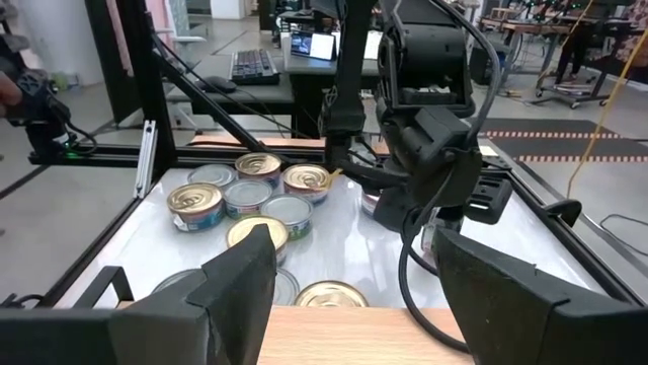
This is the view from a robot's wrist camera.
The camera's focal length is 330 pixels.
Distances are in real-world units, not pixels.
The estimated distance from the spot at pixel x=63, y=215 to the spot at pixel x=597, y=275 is 232.3 centimetres.
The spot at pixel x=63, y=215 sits 183.0 centimetres from the camera.
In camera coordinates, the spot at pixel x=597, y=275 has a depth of 47.7 centimetres.
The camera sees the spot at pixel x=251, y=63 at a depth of 118.1 centimetres.
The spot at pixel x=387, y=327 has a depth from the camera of 22.6 centimetres.
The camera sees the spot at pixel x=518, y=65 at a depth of 518.9 centimetres.
